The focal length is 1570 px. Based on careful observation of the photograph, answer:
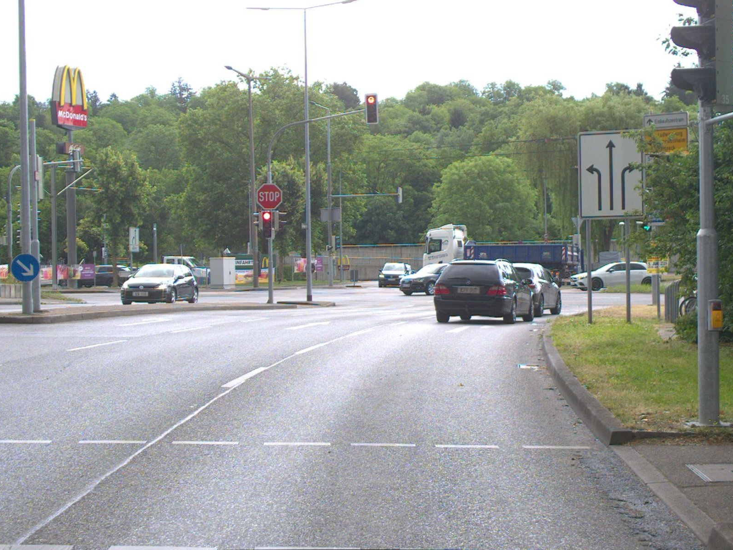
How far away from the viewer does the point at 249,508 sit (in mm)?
9159

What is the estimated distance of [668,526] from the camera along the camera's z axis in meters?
8.60

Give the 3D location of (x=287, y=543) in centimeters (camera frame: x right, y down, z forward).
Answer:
(-41, 137, 807)

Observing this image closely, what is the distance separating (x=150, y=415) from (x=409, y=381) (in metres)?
4.83

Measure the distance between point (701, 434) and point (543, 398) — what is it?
14.9ft

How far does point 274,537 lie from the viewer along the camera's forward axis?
8.18 meters

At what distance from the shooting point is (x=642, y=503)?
943 centimetres

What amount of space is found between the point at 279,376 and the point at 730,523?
32.5 feet

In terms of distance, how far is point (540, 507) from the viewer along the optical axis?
9.33 meters

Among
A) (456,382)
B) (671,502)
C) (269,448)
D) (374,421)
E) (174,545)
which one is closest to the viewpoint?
(174,545)

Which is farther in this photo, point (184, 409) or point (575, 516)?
point (184, 409)

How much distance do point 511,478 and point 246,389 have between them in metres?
6.53

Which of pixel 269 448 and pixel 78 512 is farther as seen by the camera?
pixel 269 448

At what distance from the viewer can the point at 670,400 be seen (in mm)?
14208

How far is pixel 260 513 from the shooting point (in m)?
8.97

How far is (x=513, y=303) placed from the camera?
116ft

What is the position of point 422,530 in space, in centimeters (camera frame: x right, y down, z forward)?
(30, 136, 845)

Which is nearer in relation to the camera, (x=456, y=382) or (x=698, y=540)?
(x=698, y=540)

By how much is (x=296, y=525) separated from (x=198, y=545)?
0.65 m

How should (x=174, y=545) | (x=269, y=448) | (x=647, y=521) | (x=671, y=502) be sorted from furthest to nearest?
(x=269, y=448) > (x=671, y=502) > (x=647, y=521) > (x=174, y=545)

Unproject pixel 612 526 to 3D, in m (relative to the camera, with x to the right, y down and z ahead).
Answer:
(1.37, 1.39, 8.77)

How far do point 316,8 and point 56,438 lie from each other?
4884 cm

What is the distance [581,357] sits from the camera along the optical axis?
807 inches
